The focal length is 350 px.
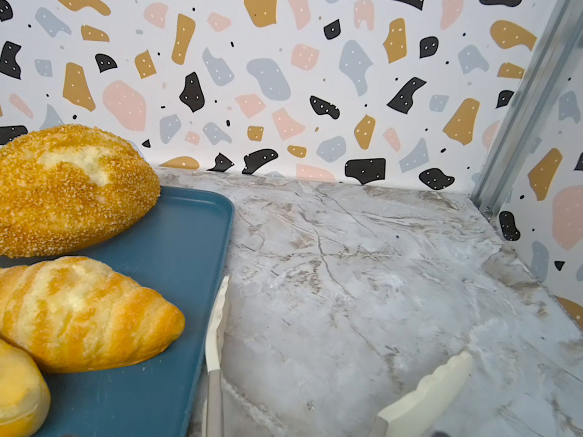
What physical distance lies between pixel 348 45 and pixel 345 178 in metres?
0.157

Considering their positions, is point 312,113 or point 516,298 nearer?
point 516,298

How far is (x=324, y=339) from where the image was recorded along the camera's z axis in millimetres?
255

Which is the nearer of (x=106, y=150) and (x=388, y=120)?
(x=106, y=150)

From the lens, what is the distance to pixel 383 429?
0.169 metres

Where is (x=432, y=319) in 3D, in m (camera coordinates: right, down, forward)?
(0.111, 0.077, 0.288)

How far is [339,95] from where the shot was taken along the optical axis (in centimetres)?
46.5

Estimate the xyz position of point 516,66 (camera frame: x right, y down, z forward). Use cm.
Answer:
(26.0, -16.3, 46.0)

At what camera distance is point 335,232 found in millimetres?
376

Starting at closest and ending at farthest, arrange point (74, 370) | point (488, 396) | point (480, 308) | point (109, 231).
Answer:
point (74, 370) < point (488, 396) < point (109, 231) < point (480, 308)

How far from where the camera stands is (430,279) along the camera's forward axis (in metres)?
0.330

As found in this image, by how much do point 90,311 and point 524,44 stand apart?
0.516m

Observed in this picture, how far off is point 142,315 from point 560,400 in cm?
27.6

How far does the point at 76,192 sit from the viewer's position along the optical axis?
0.251 metres

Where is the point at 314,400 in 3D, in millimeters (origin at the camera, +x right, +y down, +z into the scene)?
(14, 107, 213)

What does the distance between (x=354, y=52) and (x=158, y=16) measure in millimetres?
232

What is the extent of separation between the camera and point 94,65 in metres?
0.435

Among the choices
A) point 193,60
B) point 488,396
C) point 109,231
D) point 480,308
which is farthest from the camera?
point 193,60

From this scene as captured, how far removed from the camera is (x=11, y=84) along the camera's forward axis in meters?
0.438

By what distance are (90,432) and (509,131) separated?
52.4 centimetres

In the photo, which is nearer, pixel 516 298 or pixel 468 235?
pixel 516 298

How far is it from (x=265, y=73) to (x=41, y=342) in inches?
14.67

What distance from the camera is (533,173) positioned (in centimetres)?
47.1
